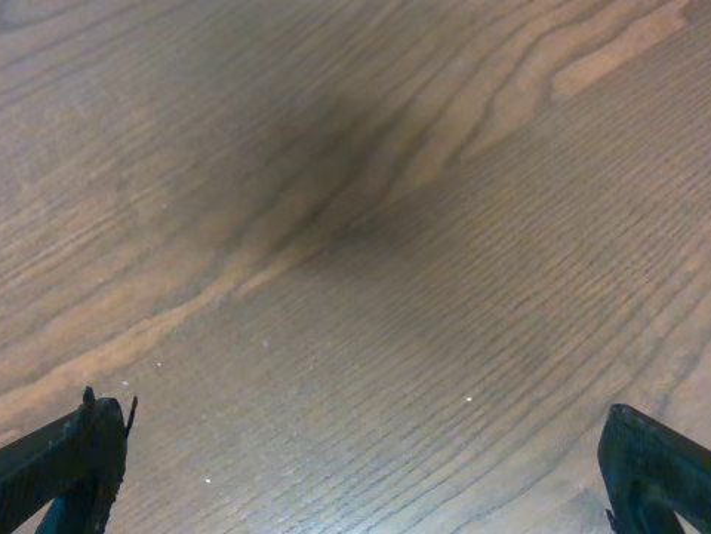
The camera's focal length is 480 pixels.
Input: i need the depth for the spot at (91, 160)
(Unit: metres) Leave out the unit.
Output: 0.299
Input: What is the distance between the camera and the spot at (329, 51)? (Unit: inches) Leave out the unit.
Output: 12.1
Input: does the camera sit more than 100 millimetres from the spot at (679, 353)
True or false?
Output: True
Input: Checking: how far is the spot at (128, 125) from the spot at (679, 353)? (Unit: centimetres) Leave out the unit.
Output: 34.7
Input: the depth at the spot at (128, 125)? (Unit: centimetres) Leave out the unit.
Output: 30.3
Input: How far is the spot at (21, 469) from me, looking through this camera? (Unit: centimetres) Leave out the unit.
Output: 6.8
